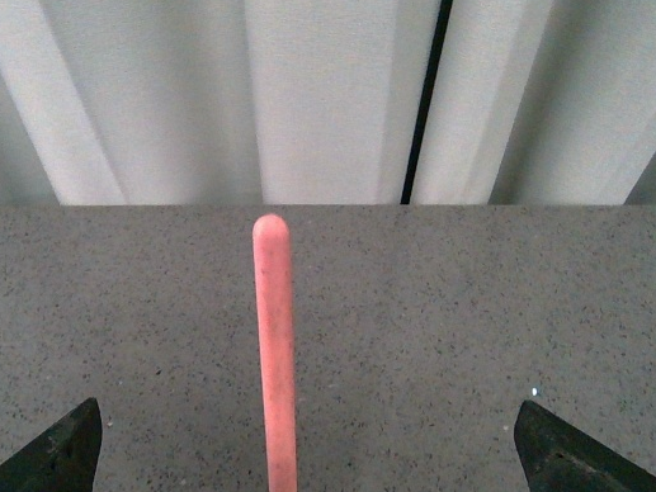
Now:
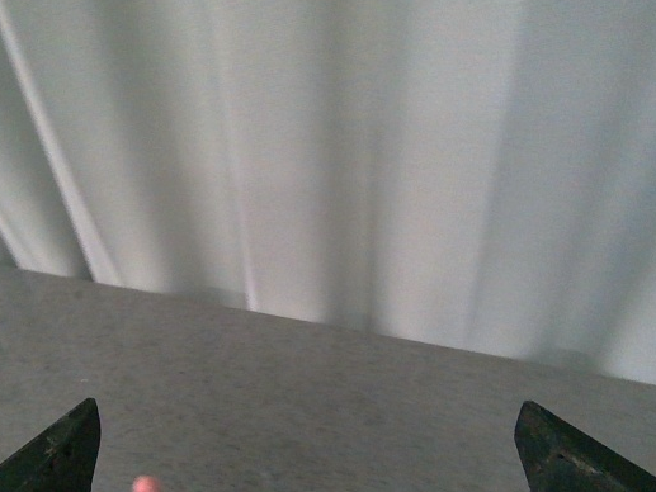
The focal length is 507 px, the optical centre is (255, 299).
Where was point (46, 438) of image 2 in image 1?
on the gripper
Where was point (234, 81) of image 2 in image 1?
out of view
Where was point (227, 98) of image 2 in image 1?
out of view
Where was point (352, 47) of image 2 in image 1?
out of view
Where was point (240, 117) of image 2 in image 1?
out of view
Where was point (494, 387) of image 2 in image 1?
[119, 249]
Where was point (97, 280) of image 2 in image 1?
out of view
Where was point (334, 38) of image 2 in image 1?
out of view
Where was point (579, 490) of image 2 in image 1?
on the gripper
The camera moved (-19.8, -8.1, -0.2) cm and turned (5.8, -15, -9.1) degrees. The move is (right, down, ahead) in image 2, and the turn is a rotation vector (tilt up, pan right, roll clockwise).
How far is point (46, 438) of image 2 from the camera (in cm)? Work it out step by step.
In image 1: it moves with the camera, so can't triangulate
Estimated depth ~ 8.4 cm
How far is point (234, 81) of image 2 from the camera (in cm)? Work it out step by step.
In image 1: out of view, so can't triangulate
Estimated depth ~ 39.4 cm
